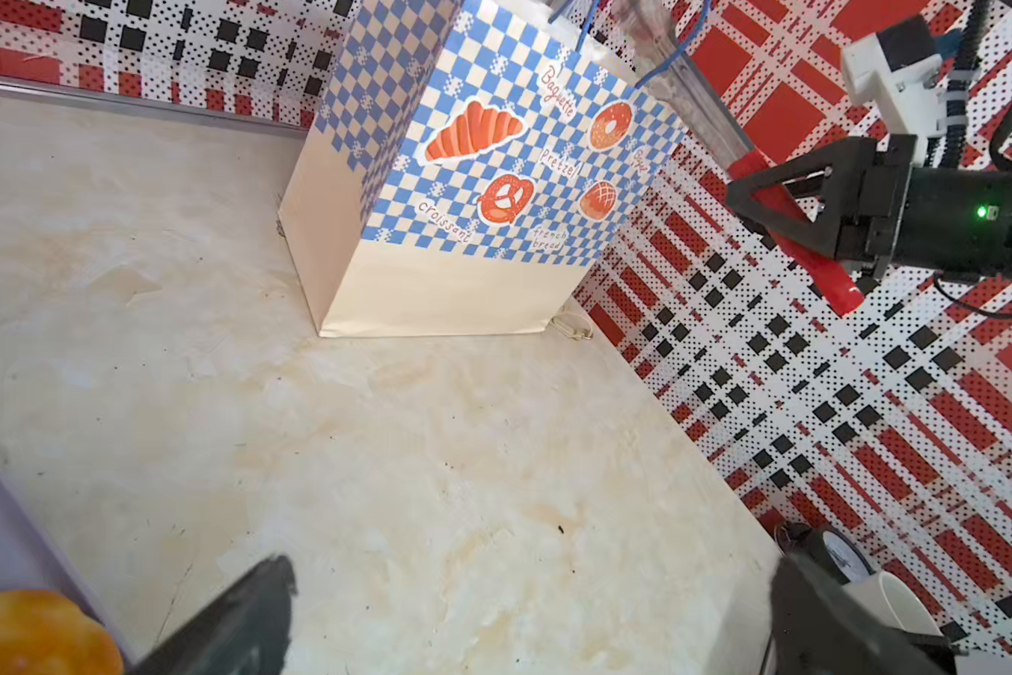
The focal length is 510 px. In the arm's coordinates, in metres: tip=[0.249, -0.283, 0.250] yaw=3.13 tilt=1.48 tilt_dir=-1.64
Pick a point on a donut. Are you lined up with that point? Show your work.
Donut: pixel (613, 120)
Going straight down, the gripper lands: below the image
Offset right in the image: about 0.071 m
Offset up in the image: about 0.370 m
Image right, in the arm's axes = (cos(yaw), sin(yaw)) = (cos(3.13), sin(3.13)) = (-1.000, 0.012)
Image up, in the arm's axes = (-sin(yaw), cos(yaw)) = (-0.012, -1.000)
Move = offset right * image right + offset up * image up = 0.071 * (-1.000, 0.012) + 0.370 * (-0.012, -1.000) = (-0.075, -0.369) m
New position = tip + move = (0.249, -0.283) + (-0.075, -0.369) = (0.174, -0.652) m
Distance to move = sqrt((-0.075)^2 + (-0.369)^2) = 0.377 m
Lined up (within 0.02 m)? 0.377 >= 0.02, so no
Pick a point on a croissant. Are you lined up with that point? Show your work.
Croissant: pixel (484, 126)
Going straight down, the gripper lands: below the image
Offset right in the image: about -0.021 m
Offset up in the image: about 0.316 m
Image right, in the arm's axes = (cos(yaw), sin(yaw)) = (cos(3.13), sin(3.13)) = (-1.000, 0.012)
Image up, in the arm's axes = (-sin(yaw), cos(yaw)) = (-0.012, -1.000)
Move = offset right * image right + offset up * image up = -0.021 * (-1.000, 0.012) + 0.316 * (-0.012, -1.000) = (0.017, -0.316) m
New position = tip + move = (0.249, -0.283) + (0.017, -0.316) = (0.266, -0.599) m
Distance to move = sqrt(0.017^2 + (-0.316)^2) = 0.316 m
Lined up (within 0.02 m)? 0.316 >= 0.02, so no
